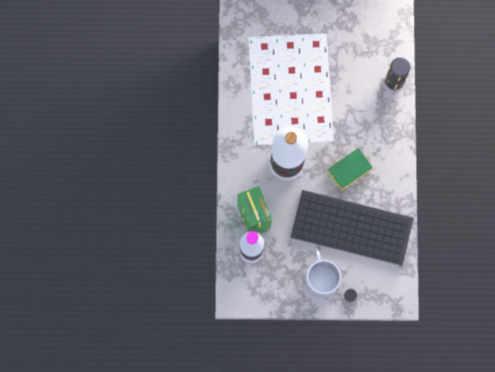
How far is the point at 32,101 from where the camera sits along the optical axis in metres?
4.416

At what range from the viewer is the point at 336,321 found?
428.4 cm

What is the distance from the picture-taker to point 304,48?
3616 millimetres

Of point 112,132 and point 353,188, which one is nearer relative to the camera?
point 353,188

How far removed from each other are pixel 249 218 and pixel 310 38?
1.886 feet

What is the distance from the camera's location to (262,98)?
358.8cm

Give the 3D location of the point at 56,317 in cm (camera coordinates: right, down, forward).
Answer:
(-60.9, 41.7, 427.9)

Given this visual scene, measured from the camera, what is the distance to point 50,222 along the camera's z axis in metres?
4.338

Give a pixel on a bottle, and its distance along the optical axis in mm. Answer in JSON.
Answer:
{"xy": [251, 246], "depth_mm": 3325}

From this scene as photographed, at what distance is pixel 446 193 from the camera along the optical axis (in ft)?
14.329

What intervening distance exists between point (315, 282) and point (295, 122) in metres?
0.431

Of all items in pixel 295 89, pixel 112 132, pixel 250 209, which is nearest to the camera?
pixel 250 209

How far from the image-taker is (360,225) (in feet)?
11.503

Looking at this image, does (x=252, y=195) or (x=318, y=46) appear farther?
(x=318, y=46)

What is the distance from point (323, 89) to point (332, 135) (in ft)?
0.417

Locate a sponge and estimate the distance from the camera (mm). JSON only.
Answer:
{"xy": [349, 169], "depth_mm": 3527}

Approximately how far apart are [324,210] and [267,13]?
562 mm

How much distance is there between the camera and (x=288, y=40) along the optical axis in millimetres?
3620

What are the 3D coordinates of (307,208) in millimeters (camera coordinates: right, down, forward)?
(157, 58, 3517)
